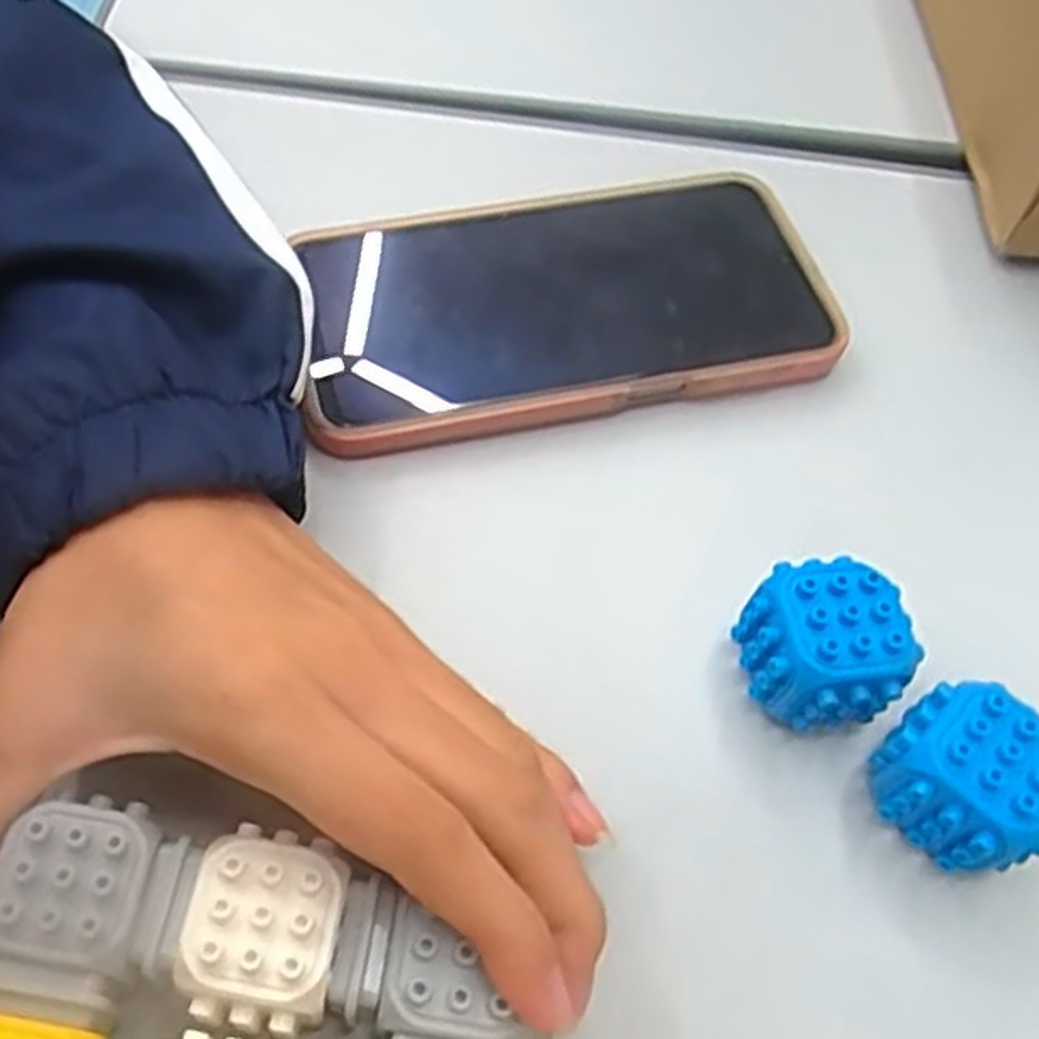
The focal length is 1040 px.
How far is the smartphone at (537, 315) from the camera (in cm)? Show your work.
Edges: (303, 402), (846, 318)
Physical size parallel to the image plane ≈ 17.1 cm
Apparent size = √((846 - 303)² + (402 - 318)²) = 549 px
Depth = focal length · physical size / apparent size = 1040 · 17.1 / 549 = 32.4 cm
